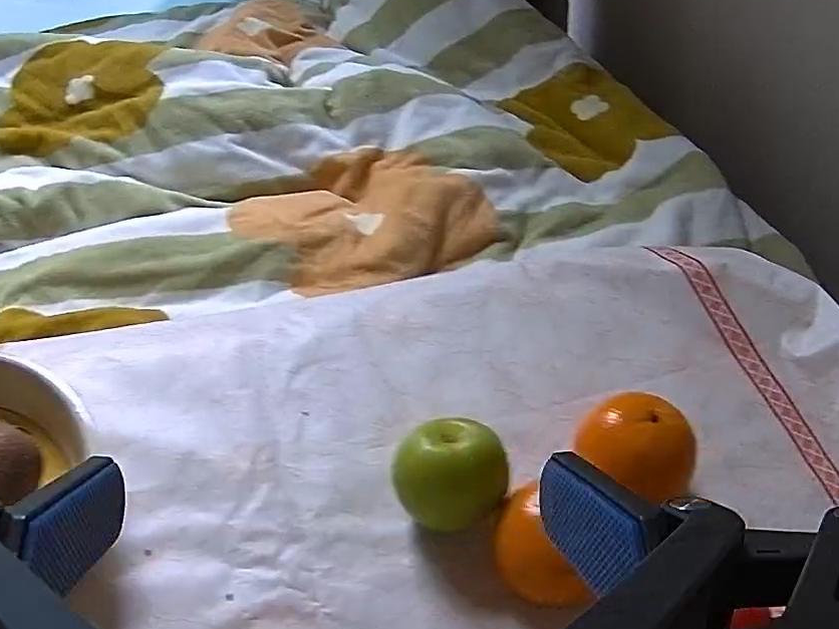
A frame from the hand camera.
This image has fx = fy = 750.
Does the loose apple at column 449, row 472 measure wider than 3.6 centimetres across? yes
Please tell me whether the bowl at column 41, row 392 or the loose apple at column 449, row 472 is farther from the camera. The bowl is the farther one.
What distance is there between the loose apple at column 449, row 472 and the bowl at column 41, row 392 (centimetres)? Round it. That's roughly 21 centimetres.
